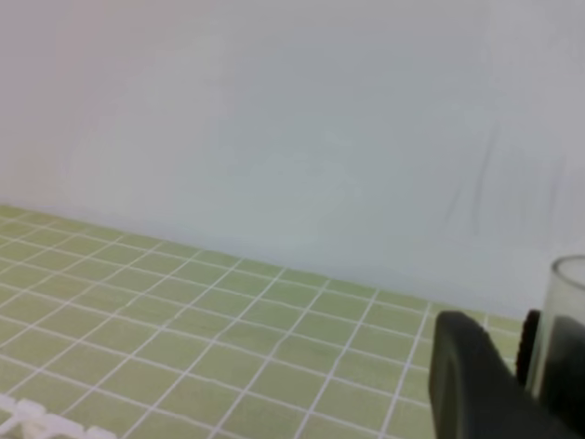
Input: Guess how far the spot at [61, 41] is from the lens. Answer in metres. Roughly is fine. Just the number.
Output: 0.59
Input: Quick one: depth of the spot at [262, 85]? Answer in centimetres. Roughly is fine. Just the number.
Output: 53
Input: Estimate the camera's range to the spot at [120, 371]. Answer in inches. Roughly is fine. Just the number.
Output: 16
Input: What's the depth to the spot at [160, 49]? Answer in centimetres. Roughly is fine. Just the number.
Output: 55
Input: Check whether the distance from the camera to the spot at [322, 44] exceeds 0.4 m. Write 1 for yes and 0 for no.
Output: 1
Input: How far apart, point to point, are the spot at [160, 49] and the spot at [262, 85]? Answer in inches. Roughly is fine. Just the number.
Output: 4
